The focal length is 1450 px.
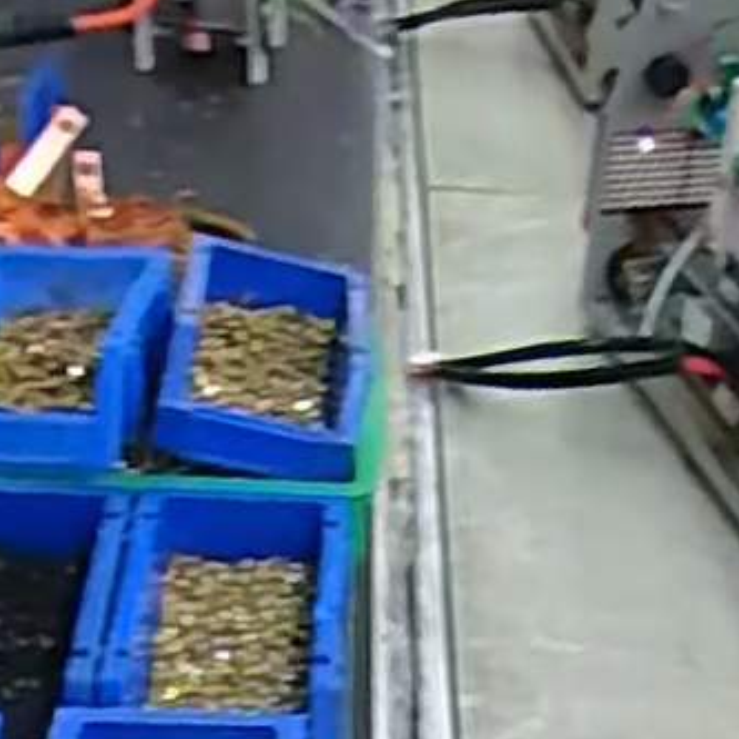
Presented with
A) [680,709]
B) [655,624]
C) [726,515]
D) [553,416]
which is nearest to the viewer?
[680,709]

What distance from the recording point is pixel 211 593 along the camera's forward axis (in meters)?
0.716

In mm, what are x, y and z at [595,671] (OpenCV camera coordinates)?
(119, 158, 749)

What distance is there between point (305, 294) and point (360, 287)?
3.4cm

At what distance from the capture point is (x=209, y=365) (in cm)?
81.3

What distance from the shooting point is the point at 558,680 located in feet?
2.444

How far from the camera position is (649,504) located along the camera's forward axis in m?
0.896

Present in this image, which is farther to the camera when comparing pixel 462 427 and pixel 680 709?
pixel 462 427

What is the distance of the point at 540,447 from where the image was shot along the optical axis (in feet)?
3.138

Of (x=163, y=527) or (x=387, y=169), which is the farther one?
(x=387, y=169)

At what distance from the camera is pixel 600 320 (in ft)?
3.398

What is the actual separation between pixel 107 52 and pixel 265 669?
89.4 centimetres

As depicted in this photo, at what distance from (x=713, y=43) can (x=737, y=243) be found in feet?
0.525

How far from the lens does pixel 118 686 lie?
624 millimetres

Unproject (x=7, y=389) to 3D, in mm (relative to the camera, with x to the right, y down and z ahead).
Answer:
(-183, 11, 764)

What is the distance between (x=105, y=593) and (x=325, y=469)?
0.126 metres

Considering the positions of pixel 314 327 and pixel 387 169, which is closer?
pixel 314 327

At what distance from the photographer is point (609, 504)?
2.959 feet

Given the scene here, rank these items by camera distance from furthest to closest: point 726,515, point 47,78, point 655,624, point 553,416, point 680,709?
point 47,78
point 553,416
point 726,515
point 655,624
point 680,709

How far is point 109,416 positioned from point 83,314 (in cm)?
9.2

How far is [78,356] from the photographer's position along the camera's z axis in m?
0.777

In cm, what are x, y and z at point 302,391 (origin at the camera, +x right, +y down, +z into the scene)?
(-3.6, 1.3, 81.5)

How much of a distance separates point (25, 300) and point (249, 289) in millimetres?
123
